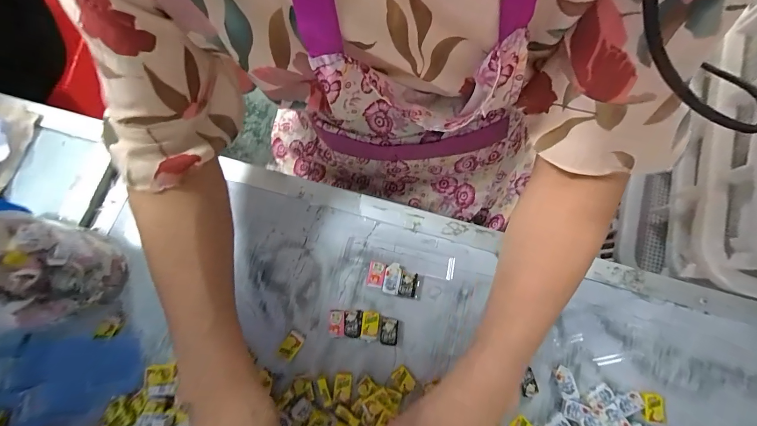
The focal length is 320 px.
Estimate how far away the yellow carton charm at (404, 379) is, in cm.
32.3
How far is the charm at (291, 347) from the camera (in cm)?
32.4
